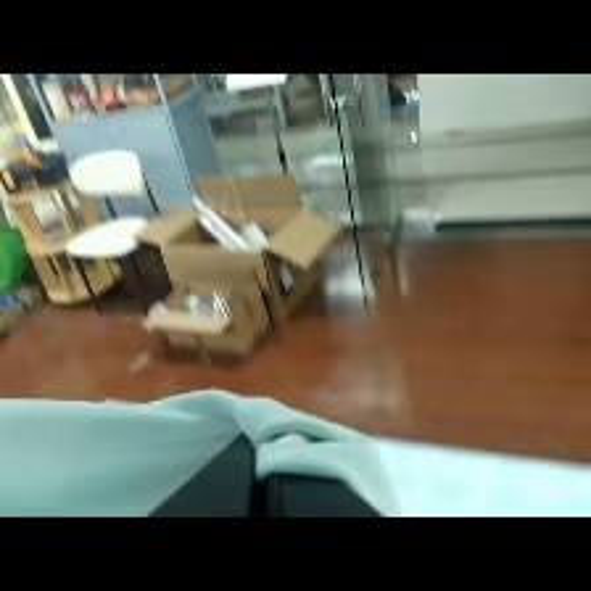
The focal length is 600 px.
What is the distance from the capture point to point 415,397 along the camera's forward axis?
211.4 centimetres

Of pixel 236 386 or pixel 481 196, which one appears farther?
pixel 481 196

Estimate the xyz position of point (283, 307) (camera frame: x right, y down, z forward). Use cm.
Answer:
(12.3, -9.8, 273.6)

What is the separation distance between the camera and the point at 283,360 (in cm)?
246.8

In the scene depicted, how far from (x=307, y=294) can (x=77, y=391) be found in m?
1.13

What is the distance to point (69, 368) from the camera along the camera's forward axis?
9.159 feet

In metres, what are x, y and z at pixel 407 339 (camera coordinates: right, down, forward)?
(0.604, 0.040, 2.417)

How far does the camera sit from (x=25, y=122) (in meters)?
3.37

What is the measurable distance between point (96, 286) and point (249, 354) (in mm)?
1120

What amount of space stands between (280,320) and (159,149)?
1199 mm

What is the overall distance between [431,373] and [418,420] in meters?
0.26

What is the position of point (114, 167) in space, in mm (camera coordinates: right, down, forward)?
(-715, -817, 3056)

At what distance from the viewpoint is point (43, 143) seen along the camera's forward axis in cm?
341.1

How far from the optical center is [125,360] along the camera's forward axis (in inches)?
107.71

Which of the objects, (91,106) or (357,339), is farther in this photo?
(91,106)

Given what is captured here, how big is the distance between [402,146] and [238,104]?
3.096 ft

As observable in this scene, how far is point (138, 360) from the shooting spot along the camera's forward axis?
271.3 cm

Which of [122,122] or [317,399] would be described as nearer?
[317,399]

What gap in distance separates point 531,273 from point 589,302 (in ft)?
1.07

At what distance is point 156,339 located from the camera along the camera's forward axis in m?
2.83

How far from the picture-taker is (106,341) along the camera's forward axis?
291.6 cm
